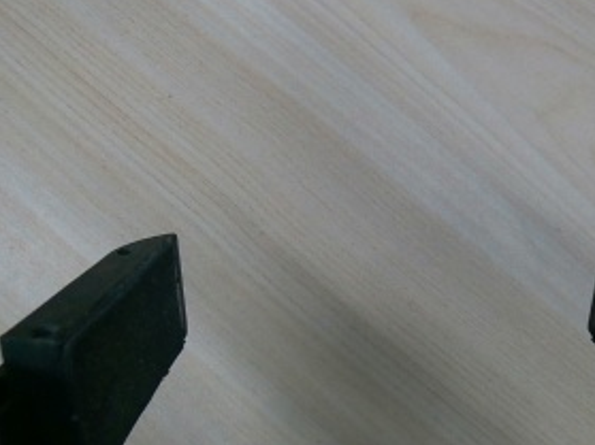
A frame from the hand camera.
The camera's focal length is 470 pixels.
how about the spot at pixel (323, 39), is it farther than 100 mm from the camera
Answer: Yes
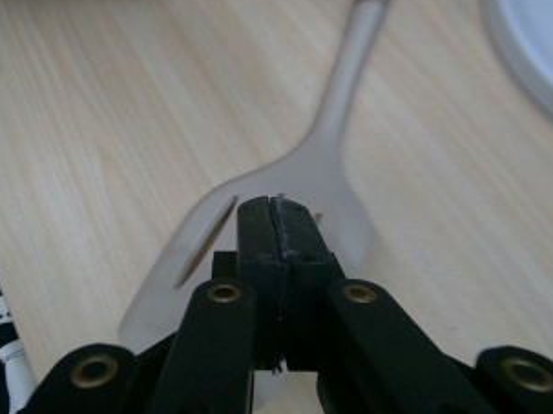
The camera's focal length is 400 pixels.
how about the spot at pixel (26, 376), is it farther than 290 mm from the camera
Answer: No
